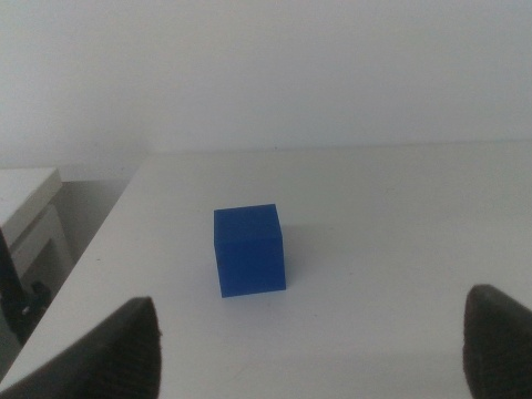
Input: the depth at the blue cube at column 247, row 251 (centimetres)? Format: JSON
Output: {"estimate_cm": 36.1}
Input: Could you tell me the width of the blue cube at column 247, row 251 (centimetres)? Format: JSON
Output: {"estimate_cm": 4.9}
